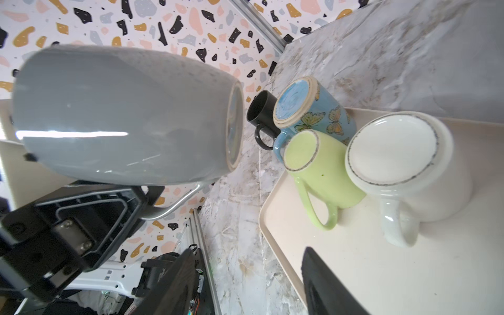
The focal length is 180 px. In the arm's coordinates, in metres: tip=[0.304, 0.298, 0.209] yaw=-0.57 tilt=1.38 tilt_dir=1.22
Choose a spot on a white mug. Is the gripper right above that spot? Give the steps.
White mug: pixel (403, 169)
Going straight down, the gripper lands at: (392, 305)
Offset right in the picture ≈ 0.078 m
Offset up in the picture ≈ 0.067 m
Picture right, in the arm's axes = (cos(yaw), sin(yaw)) = (cos(-0.57), sin(-0.57)) = (0.842, -0.540)
Picture up, in the arm's axes = (-sin(yaw), cos(yaw)) = (0.540, 0.842)
Move = offset right × picture right + offset up × picture up = 0.078 × (0.842, -0.540) + 0.067 × (0.540, 0.842) = (0.102, 0.014) m
New position = tip + move = (0.304, 0.298) + (0.102, 0.014) = (0.406, 0.312) m
Length of the move = √(0.102² + 0.014²) = 0.103 m
Lined up (within 0.02 m)? 0.103 ≥ 0.02, so no
